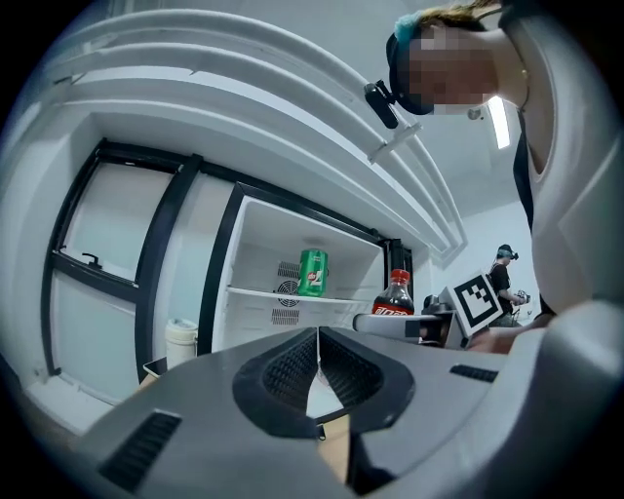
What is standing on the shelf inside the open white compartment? A green drink can
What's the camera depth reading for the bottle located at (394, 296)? ~7.3in
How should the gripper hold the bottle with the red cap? Upright, with a gentle grip around its body
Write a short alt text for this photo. Gripper facing an open white compartment with drinks
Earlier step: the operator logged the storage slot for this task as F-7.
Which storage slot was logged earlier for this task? The storage slot logged earlier was F-7.
